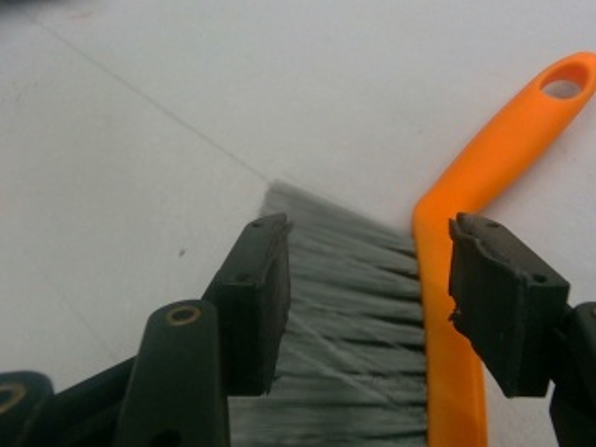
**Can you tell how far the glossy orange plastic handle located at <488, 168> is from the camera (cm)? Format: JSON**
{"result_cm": 15.0}

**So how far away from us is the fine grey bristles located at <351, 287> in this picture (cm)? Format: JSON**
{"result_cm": 14.3}

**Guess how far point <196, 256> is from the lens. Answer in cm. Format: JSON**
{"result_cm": 17.2}

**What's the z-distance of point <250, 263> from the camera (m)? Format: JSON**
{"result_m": 0.079}

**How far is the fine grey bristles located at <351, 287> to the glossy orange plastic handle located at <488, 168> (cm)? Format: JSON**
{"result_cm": 7.1}

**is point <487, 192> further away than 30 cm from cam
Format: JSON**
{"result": false}

